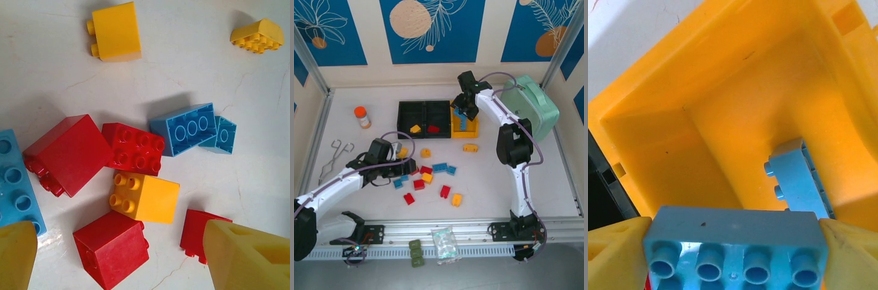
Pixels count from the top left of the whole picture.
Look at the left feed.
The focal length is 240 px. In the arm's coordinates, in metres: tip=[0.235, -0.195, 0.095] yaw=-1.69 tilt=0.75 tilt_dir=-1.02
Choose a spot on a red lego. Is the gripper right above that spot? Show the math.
Red lego: at (110, 249)
Where the gripper would land: (48, 197)
Offset right in the picture ≈ 0.029 m
Offset up in the picture ≈ -0.032 m
Picture right, in the arm's axes = (cos(yaw), sin(yaw)) = (cos(-1.69), sin(-1.69)) = (-0.119, -0.993)
Picture up, in the arm's axes = (-sin(yaw), cos(yaw)) = (0.993, -0.119)
Move = offset right × picture right + offset up × picture up = 0.029 × (-0.119, -0.993) + (-0.032) × (0.993, -0.119) = (-0.035, -0.025) m
Goal = tip + move = (0.235, -0.195) + (-0.035, -0.025) = (0.200, -0.220) m
Length of the move = √((-0.035)² + (-0.025)²) = 0.043 m
Lined up (within 0.02 m)? 0.043 ≥ 0.02, so no
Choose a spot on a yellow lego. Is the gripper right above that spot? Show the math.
Yellow lego: at (145, 196)
Where the gripper would land: (48, 197)
Offset right in the picture ≈ 0.058 m
Offset up in the picture ≈ -0.002 m
Picture right, in the arm's axes = (cos(yaw), sin(yaw)) = (cos(-1.69), sin(-1.69)) = (-0.119, -0.993)
Picture up, in the arm's axes = (-sin(yaw), cos(yaw)) = (0.993, -0.119)
Move = offset right × picture right + offset up × picture up = 0.058 × (-0.119, -0.993) + (-0.002) × (0.993, -0.119) = (-0.009, -0.057) m
Goal = tip + move = (0.235, -0.195) + (-0.009, -0.057) = (0.226, -0.252) m
Length of the move = √((-0.009)² + (-0.057)²) = 0.058 m
Lined up (within 0.02 m)? 0.058 ≥ 0.02, so no
